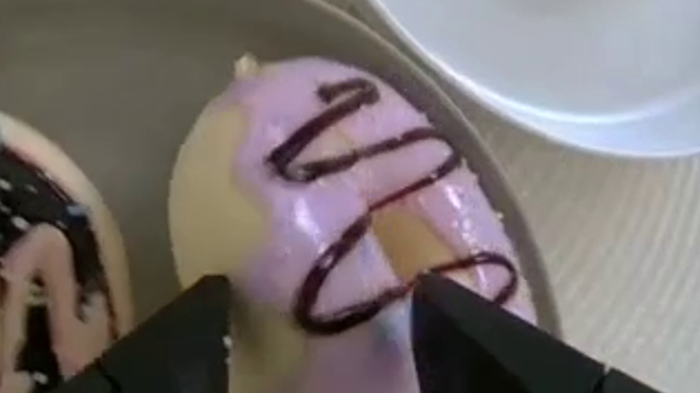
**Question:** the depth at the surface at column 181, row 205?
[1] 0.119 m [2] 0.174 m
**Answer:** 1

**Question:** If you stretched a string from the surface at column 381, row 134 straight to the surface at column 676, row 340, how long would it be?
[1] 0.361 m [2] 0.231 m [3] 0.565 m [4] 0.147 m
**Answer:** 4

**Question:** In this picture, how far from the camera is the surface at column 676, row 340?
[1] 0.232 m [2] 0.085 m [3] 0.141 m [4] 0.383 m
**Answer:** 1

**Question:** how far away is the surface at column 654, row 267 from the camera in this shot
[1] 0.395 m [2] 0.229 m
**Answer:** 2

